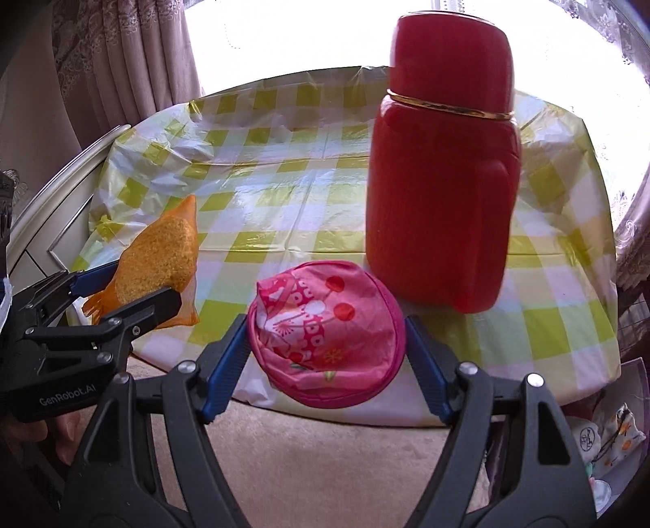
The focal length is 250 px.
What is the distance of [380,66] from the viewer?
457mm

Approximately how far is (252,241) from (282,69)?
1.759 ft

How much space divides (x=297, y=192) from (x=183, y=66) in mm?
535

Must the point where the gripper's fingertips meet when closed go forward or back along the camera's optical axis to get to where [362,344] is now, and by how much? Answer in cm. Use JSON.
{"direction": "back", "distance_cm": 3.2}

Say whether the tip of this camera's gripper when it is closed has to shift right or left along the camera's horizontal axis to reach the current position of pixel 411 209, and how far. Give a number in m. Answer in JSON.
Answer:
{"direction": "right", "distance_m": 0.054}

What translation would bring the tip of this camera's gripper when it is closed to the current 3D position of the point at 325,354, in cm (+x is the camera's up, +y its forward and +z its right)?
(-0.4, -3.5, -0.2)

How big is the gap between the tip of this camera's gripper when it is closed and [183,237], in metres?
0.10

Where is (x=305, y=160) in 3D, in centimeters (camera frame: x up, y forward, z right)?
(18.0, 46.3, -4.6)

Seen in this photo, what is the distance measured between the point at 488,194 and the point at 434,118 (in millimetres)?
53

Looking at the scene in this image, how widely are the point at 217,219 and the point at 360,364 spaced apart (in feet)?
1.12

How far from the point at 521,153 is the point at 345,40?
61.7 cm

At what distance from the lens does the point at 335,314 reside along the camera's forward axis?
0.10 meters

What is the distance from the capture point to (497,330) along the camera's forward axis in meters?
0.18

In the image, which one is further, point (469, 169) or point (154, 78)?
point (154, 78)

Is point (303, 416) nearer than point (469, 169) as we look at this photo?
No

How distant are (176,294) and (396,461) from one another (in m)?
0.18

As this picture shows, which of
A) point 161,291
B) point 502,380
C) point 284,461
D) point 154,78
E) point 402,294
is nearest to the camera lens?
point 502,380

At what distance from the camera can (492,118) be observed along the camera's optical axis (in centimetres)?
10.8

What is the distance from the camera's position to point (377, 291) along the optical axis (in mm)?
114

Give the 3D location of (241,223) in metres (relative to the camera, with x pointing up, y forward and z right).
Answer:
(0.041, 0.344, -0.127)

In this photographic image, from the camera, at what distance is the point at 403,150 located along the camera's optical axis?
0.14 m

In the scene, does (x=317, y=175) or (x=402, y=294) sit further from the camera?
(x=317, y=175)

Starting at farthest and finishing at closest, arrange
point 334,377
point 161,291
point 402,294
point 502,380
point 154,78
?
point 154,78
point 402,294
point 161,291
point 334,377
point 502,380

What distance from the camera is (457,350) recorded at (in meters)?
0.18

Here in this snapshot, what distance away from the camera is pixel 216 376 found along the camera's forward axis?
0.07 meters

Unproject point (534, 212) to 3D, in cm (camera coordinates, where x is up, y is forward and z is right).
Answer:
(6.1, 27.9, 31.2)

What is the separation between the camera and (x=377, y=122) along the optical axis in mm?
159
